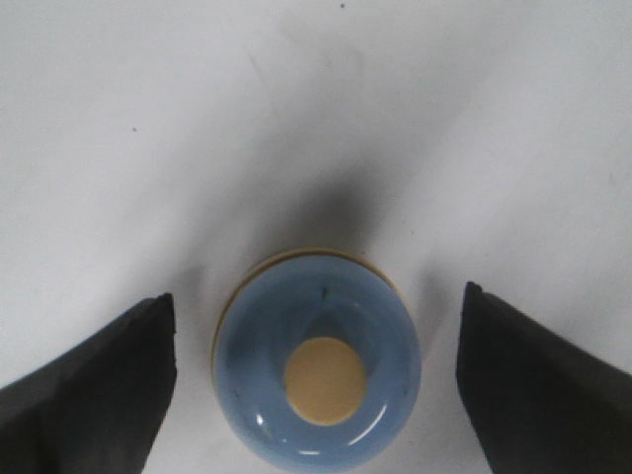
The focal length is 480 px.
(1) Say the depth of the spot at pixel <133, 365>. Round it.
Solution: Approximately 9 centimetres.
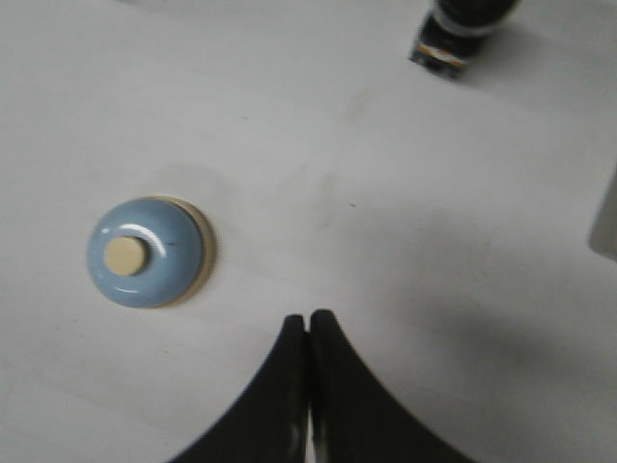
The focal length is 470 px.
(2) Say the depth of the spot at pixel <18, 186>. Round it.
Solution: Approximately 28 centimetres.
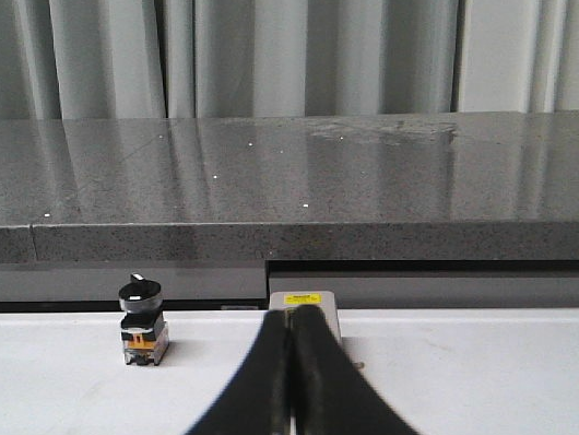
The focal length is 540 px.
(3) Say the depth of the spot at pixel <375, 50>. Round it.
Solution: Approximately 107 centimetres.
